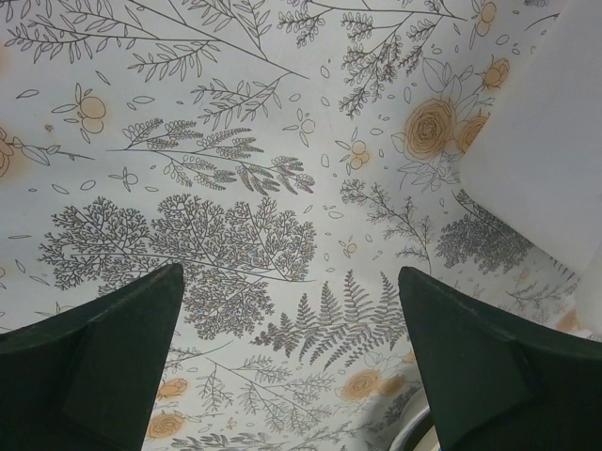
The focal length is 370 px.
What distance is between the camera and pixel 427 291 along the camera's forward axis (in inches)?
4.70

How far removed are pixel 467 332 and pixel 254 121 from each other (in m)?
0.145

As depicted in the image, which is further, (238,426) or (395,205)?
(238,426)

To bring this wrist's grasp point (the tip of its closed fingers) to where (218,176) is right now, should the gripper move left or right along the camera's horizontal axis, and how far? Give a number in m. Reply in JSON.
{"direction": "left", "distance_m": 0.039}

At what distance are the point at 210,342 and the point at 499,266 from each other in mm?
262

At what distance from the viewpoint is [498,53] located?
227mm

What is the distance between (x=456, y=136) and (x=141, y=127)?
0.642ft

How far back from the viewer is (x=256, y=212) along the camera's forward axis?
0.717 ft

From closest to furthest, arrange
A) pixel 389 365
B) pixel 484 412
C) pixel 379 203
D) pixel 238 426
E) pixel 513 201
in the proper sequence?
pixel 484 412
pixel 513 201
pixel 379 203
pixel 238 426
pixel 389 365

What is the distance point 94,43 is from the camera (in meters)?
0.153

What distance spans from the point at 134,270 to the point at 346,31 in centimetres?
17.2

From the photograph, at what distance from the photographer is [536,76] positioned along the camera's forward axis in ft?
0.719

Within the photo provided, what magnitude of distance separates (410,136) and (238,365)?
7.89 inches

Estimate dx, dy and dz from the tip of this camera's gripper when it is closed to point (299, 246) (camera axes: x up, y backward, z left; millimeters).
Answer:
(6, -92, -5)

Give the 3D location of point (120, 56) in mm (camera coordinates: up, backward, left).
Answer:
(75, -159, 75)

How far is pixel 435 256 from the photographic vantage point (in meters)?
0.296

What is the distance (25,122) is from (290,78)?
12.2 centimetres

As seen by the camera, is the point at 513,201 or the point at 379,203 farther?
the point at 379,203

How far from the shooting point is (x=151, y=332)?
0.389 feet

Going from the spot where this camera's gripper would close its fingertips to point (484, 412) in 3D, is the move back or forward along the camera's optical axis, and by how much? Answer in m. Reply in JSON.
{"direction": "back", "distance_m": 0.066}

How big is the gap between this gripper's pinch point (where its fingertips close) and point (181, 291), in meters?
0.045

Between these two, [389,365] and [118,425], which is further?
[389,365]

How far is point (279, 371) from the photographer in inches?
11.53

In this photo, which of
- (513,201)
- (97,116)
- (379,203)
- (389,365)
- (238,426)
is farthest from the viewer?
(389,365)

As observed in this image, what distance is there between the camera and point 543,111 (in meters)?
0.199

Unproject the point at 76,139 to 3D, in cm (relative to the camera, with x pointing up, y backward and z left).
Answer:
(4.1, -16.7, 9.9)

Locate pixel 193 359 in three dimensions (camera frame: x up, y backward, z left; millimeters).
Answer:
(-90, -254, 70)
